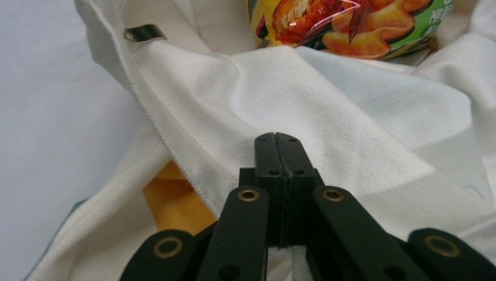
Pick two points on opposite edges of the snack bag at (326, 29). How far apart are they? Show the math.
Actual span ≈ 11.3 cm
Endpoints: (253, 29), (435, 29)
Span in the image = 435 − 253 = 182 px
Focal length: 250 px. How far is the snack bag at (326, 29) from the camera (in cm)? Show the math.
Depth = focal length × actual span / span in the image = 250 × 11.3 / 182 = 15.5 cm
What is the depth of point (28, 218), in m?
0.138
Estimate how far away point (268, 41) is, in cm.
15.8
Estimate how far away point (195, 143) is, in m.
0.103
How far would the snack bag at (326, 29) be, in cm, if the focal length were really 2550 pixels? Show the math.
Depth = focal length × actual span / span in the image = 2550 × 11.3 / 182 = 158.3 cm
